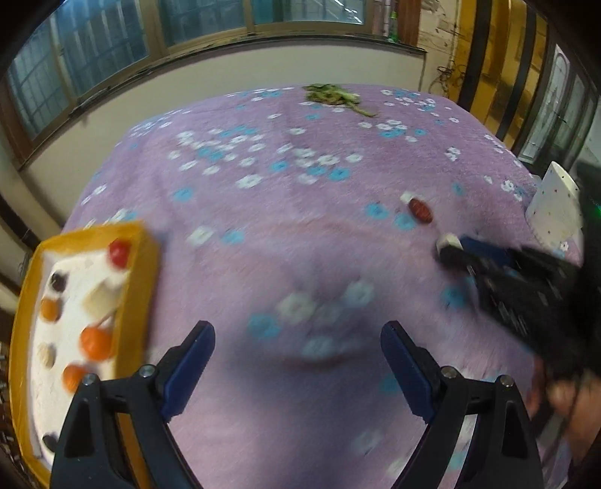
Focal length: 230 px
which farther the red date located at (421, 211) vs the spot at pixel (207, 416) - the red date located at (421, 211)
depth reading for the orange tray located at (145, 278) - 17.0 centimeters
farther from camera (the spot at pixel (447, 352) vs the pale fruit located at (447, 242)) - the pale fruit located at (447, 242)
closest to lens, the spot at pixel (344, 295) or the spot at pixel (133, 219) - the spot at pixel (344, 295)
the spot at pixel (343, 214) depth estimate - 21.6 centimeters
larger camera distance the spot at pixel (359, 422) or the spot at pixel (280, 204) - the spot at pixel (280, 204)
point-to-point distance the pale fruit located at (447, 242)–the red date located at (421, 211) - 4.8 centimeters
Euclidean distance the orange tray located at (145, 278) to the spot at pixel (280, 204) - 14.8 centimeters
